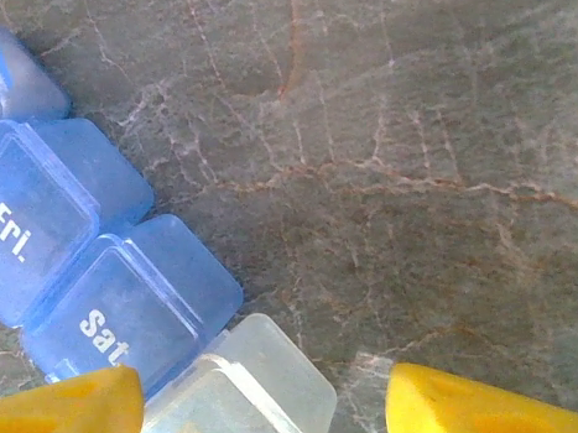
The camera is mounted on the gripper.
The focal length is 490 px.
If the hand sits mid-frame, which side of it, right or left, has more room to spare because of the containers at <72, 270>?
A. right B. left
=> A
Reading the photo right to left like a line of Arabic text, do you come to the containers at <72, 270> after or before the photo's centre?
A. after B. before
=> A
